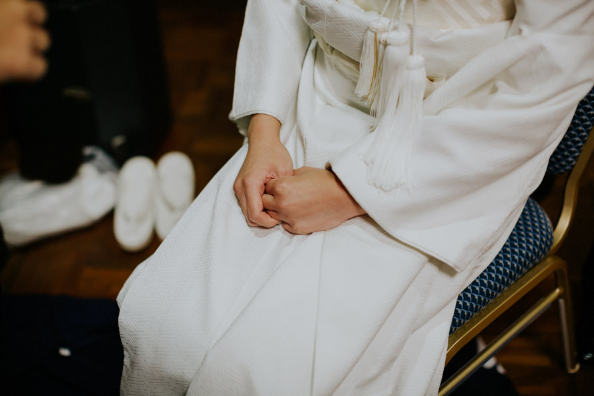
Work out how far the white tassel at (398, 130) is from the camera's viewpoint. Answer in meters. 0.70 m
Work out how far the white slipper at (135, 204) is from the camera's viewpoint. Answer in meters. 1.31 m
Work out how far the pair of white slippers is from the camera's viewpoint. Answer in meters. 1.36 m
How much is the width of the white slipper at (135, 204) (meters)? 0.08 m
